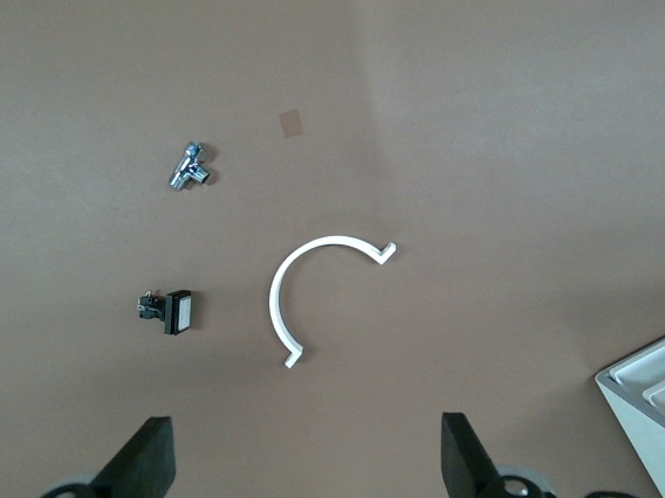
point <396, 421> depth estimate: 0.577 meters
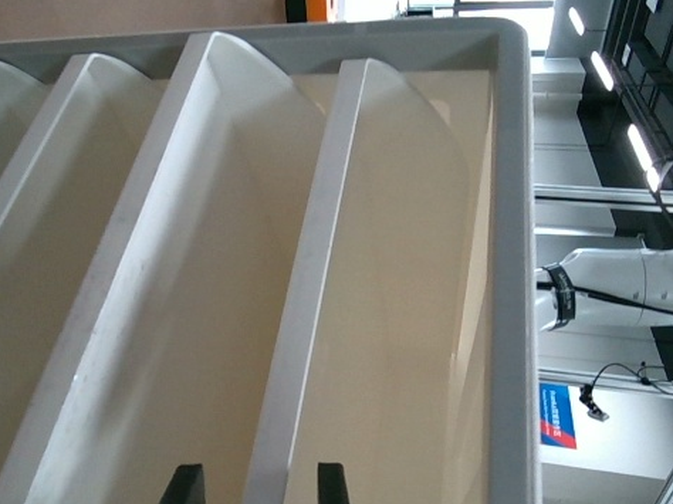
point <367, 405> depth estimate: 0.212 meters
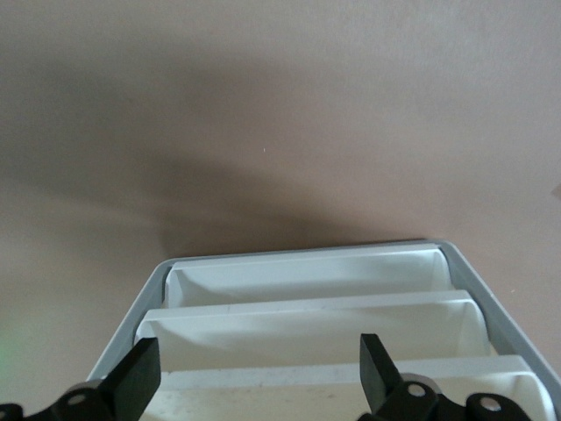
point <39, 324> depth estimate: 0.394 meters
